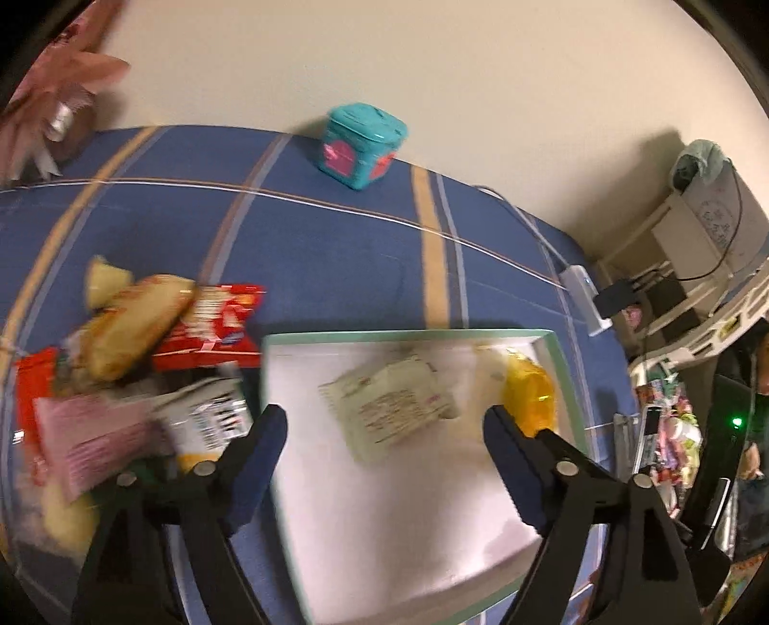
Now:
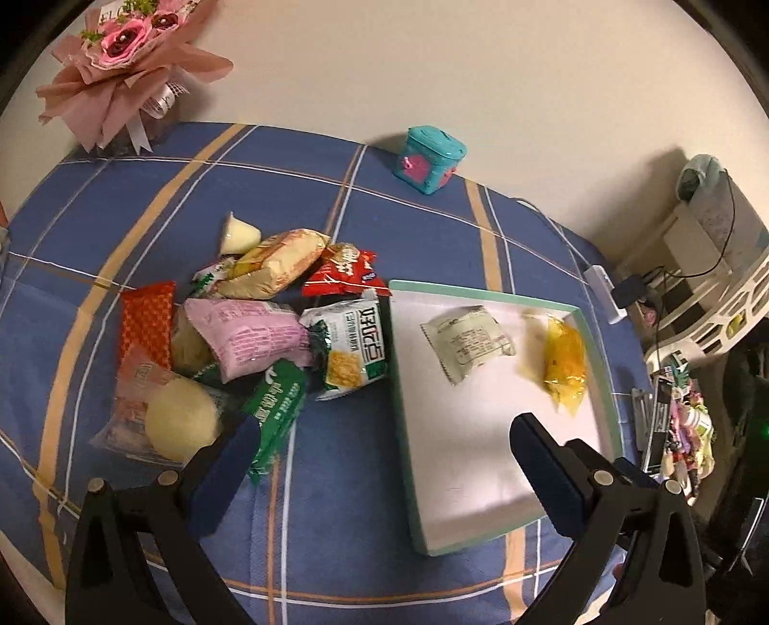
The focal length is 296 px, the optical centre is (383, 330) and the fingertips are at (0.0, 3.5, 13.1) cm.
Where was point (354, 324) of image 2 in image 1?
[206, 417]
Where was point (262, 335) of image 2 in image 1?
[98, 446]
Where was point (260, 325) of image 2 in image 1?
[94, 433]
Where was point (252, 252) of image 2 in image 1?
[101, 318]
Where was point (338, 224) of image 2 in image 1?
[227, 248]
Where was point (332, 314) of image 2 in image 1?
[174, 408]
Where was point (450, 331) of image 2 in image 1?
[359, 397]
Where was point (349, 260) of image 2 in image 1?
[206, 317]
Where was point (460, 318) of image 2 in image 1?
[375, 376]
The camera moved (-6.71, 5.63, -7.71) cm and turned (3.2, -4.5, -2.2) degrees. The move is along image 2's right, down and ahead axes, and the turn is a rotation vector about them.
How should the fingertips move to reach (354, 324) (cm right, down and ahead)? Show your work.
Same point in image 1: (206, 417)
Lens distortion: too large to triangulate
Estimated depth ≈ 21.8 cm
Right of the camera = (x − centre x) × depth ÷ focal length = (354 − 383) × 21.8 ÷ 296 = -2.1 cm
Down from the camera = (y − centre y) × depth ÷ focal length = (324 − 330) × 21.8 ÷ 296 = -0.4 cm
From the fingertips = (right, down, depth) − fingertips = (-2.1, -0.4, 21.8) − (0.0, 3.5, 13.1) = (-2.1, -3.9, 8.7) cm
Between the fingers? no
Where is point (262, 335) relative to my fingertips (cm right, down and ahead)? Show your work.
Same point in image 1: (98, 446)
Lens distortion: too large to triangulate
Estimated depth ≈ 17.3 cm
Right of the camera ≈ -7.5 cm
Down from the camera ≈ 0.3 cm
From the fingertips = (right, down, depth) − fingertips = (-7.5, 0.3, 17.3) − (0.0, 3.5, 13.1) = (-7.5, -3.2, 4.2) cm
Between the fingers? no
